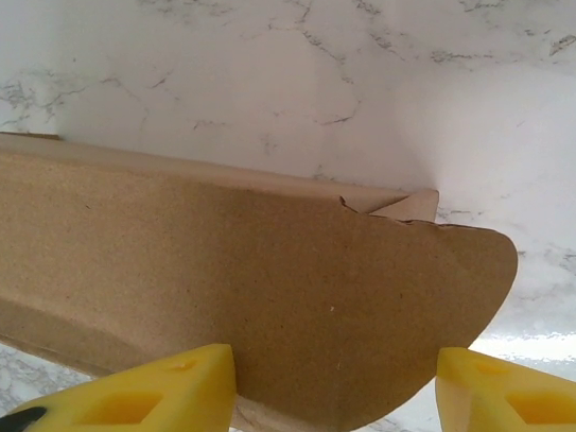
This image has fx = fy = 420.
Checking alignment with the cardboard at x=135, y=258: does the arm go left or right? -> Left
In the gripper frame, how far must I translate up or down so I'm aligned with the cardboard at x=135, y=258? Roughly is fine. -> Up by 1 centimeter
depth from camera for the cardboard at x=135, y=258
Roughly is fine. -> 11 centimeters
